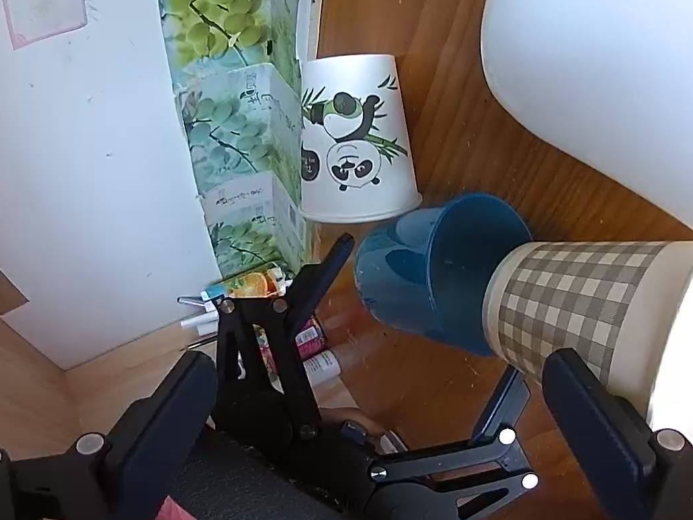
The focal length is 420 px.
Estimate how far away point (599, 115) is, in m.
0.082
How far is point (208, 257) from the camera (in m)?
0.558
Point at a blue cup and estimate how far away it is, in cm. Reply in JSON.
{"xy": [425, 269], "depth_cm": 16.5}
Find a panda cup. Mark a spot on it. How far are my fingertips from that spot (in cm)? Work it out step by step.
Where the fingertips would meet: at (385, 351), depth: about 12.9 cm
Panda cup: at (357, 171), depth: about 20.6 cm
Ahead = object depth - fingertip depth = 20.6 - 12.9 = 7.7 cm
Right of the fingertips: about -1.3 cm
Down from the fingertips: about -6.9 cm
Distance = sqrt(ahead^2 + right^2 + down^2) = sqrt(7.7^2 + (-1.3)^2 + (-6.9)^2) = 10.4 cm
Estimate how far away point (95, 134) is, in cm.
31.8
